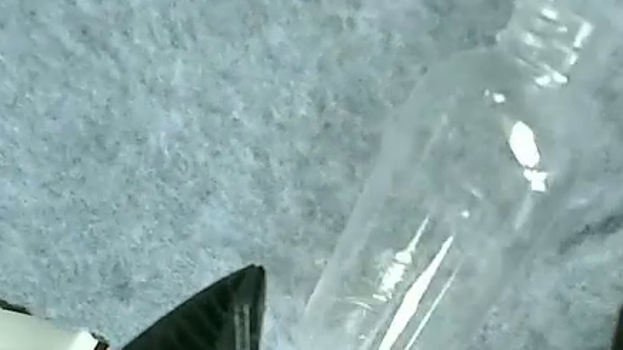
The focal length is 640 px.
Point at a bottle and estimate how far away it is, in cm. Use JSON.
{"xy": [455, 210], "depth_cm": 17.8}
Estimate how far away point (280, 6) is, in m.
0.15
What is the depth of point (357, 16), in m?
0.15
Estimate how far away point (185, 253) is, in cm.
20.0
